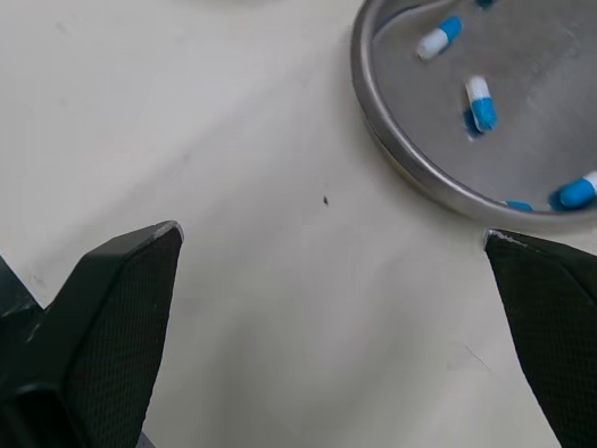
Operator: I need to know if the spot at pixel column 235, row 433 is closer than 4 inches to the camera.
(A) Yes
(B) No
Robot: B
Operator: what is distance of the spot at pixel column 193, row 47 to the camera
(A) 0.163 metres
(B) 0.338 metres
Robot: A
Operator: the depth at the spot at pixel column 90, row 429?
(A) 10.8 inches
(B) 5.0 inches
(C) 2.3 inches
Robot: C
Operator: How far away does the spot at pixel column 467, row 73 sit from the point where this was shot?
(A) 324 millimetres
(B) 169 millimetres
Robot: B
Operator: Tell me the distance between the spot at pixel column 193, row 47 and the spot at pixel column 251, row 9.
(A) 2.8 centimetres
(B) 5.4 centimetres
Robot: A
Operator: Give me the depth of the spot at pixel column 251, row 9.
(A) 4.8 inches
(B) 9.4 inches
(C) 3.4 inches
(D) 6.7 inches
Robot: D
